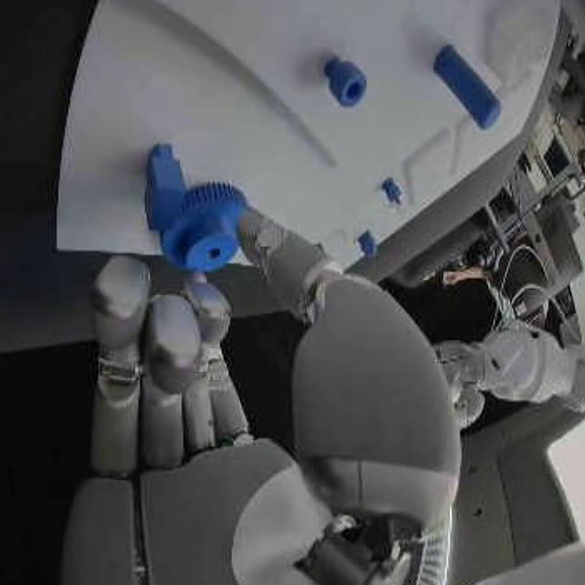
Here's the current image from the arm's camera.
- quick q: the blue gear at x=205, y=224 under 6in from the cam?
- yes
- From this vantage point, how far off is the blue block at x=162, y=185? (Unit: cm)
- 7.0cm
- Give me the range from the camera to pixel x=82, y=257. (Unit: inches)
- 4.1in
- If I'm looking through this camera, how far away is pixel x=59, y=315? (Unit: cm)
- 12.4cm
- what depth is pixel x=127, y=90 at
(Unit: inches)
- 2.1in
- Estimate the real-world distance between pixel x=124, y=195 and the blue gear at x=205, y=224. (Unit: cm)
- 4.6cm
